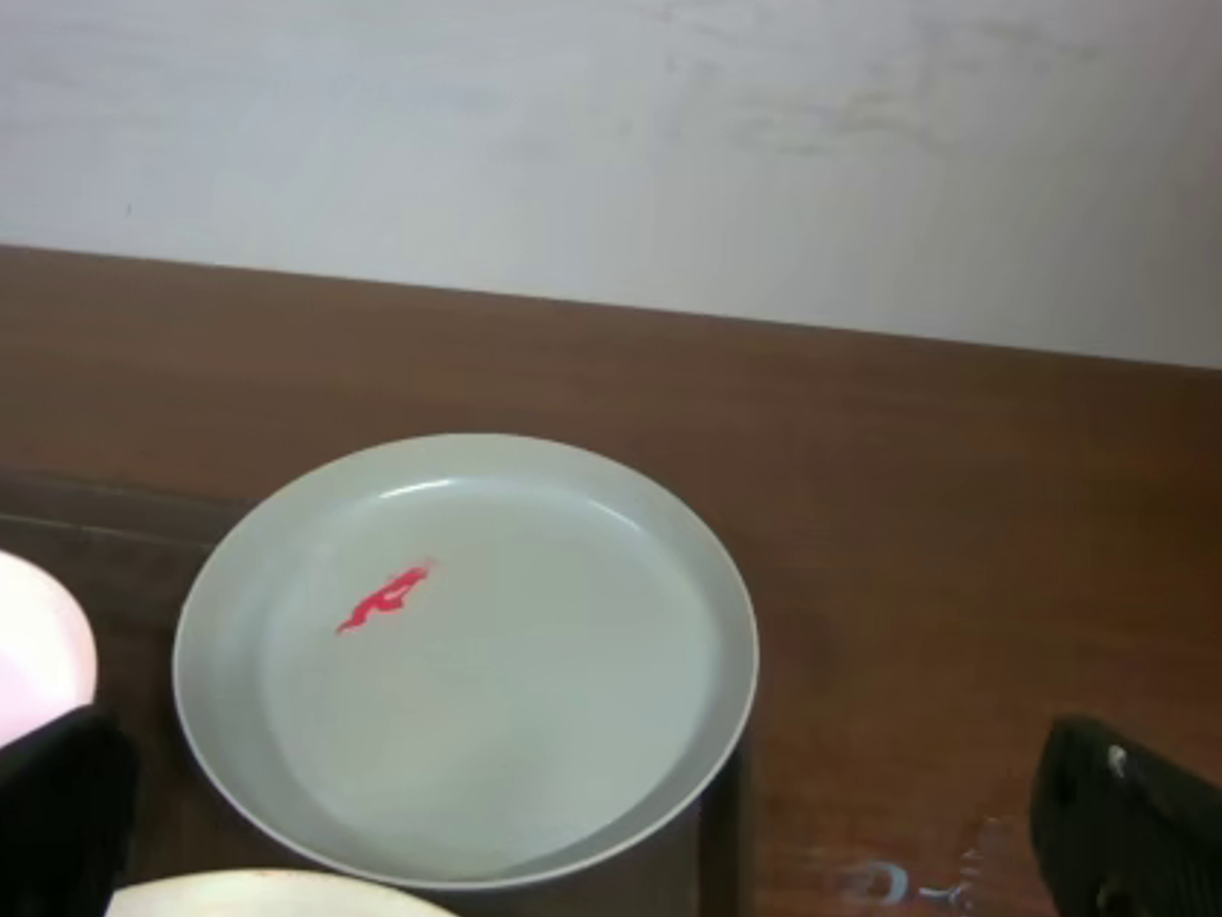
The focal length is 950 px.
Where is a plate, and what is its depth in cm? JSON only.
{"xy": [466, 636], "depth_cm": 33.1}
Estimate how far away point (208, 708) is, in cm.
28.6
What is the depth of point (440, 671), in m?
0.319
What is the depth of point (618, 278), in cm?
62.6
